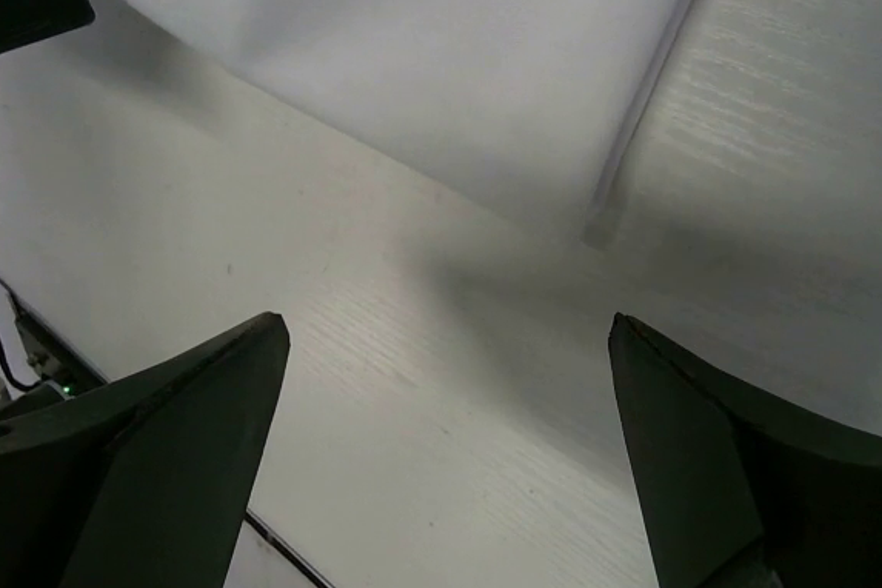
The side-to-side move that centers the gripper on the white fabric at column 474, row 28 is 6 mm to the right.
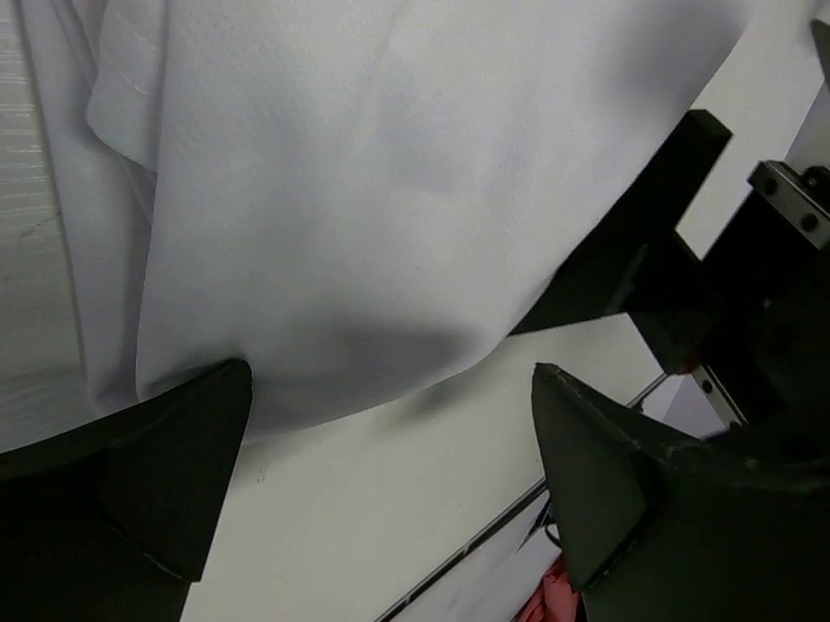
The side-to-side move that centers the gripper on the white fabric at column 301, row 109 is 18 mm to the left.
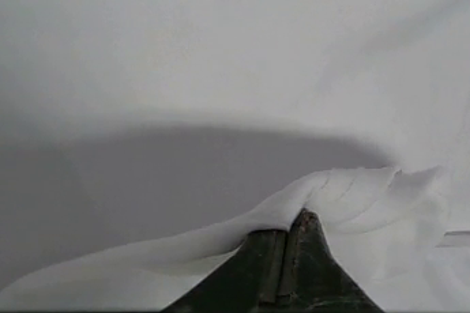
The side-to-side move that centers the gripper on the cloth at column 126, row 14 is 56 mm to the left.
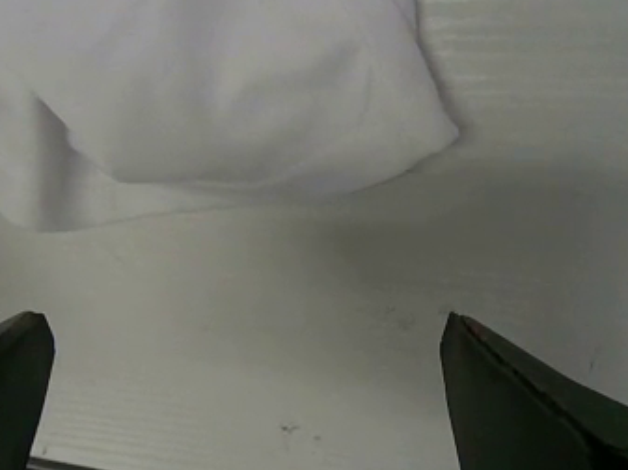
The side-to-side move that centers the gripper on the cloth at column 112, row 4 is 46 mm to the left.
